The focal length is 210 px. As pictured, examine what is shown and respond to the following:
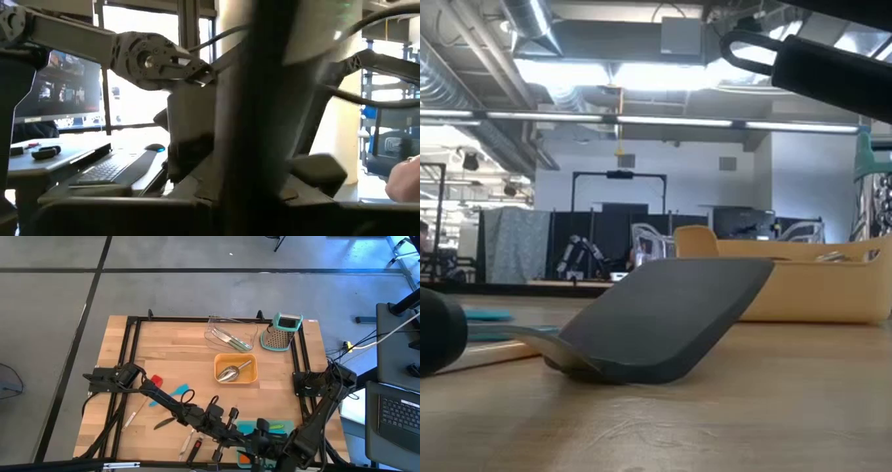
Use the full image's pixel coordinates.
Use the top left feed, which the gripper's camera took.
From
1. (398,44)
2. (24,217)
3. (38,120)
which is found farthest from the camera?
(398,44)

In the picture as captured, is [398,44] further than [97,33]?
Yes

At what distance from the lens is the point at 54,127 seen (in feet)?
8.357

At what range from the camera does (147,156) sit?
95.9cm

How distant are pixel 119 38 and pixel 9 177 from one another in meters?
0.611

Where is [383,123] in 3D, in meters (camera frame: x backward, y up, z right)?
(-3.145, -0.052, 2.558)

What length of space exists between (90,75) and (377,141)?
3.806 metres

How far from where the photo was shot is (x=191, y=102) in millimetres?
208

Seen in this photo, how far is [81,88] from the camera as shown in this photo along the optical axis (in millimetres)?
953

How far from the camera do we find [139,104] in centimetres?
302.4

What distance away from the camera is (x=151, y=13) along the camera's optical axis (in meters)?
2.979

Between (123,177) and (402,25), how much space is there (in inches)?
199.84

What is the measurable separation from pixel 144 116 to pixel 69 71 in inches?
88.06

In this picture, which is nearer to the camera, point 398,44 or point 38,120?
point 38,120

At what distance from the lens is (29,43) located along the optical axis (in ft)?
0.907

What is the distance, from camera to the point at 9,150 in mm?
314

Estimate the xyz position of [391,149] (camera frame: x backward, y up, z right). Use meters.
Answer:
(-3.061, -0.434, 2.615)
